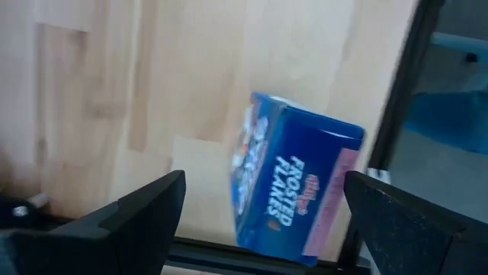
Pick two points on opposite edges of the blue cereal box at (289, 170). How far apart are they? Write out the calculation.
Actual size ≈ 7.0 cm
Edge pixels: (261, 254), (309, 112)
Size in pixels = sqrt((309 - 261)^2 + (254 - 112)^2) = 150 px
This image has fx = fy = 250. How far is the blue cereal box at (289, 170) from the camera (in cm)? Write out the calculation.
Distance from the camera = focal length * actual size / size in pixels = 250 * 7.0 / 150 = 11.7 cm
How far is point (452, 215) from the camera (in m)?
0.067
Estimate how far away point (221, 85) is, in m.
0.223
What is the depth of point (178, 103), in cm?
22.6
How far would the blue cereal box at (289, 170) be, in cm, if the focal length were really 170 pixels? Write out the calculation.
Distance from the camera = focal length * actual size / size in pixels = 170 * 7.0 / 150 = 7.9 cm
